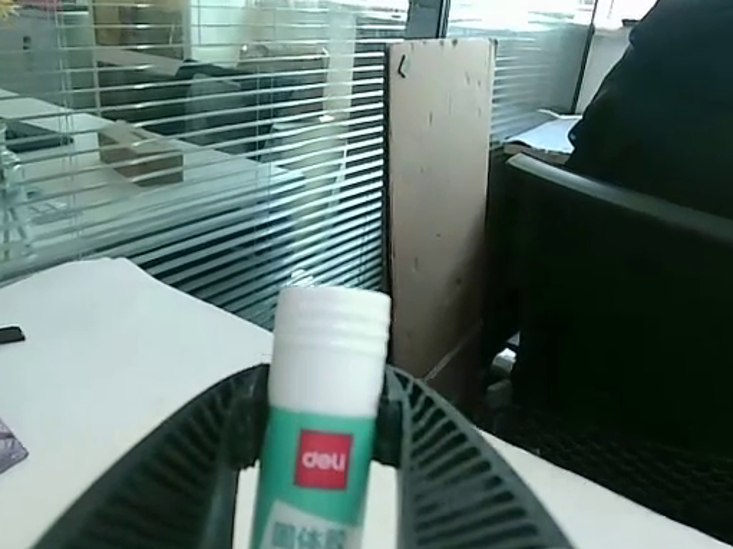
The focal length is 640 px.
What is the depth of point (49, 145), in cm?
74.7
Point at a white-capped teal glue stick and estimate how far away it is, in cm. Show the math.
Pixel: (332, 328)
Edges: (261, 455), (369, 467)
Size in the image = √((369 - 261)² + (467 - 455)²) = 109 px
True size ≈ 2.1 cm
Depth = focal length × true size / size in the image = 640 × 2.1 / 109 = 12.3 cm
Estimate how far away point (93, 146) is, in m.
0.791
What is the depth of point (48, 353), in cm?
58.6
